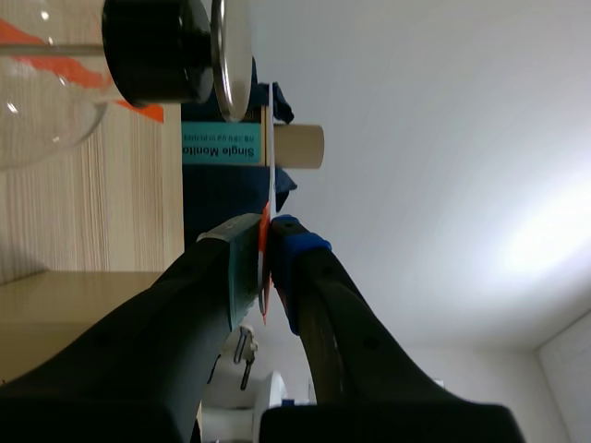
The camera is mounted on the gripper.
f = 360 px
The depth of the spot at pixel (x=349, y=173) is 128 centimetres.
From the lens, the spot at pixel (x=509, y=327) is about 208 centimetres away.
Measured from the camera, the spot at pixel (x=535, y=222) is 141 centimetres away.
A string stretched from the spot at pixel (x=50, y=339) to the spot at pixel (x=535, y=222) would measure 163 centimetres.
The z-distance from the camera to the spot at pixel (x=312, y=128) is 63 centimetres.
The straight-line distance between the spot at pixel (x=509, y=327) and the spot at pixel (x=552, y=389) is 53 centimetres.
From where the picture was taken, the spot at pixel (x=50, y=339) is about 15 centimetres away.
Along the camera's viewing axis, the spot at pixel (x=552, y=389) is 217 centimetres out.
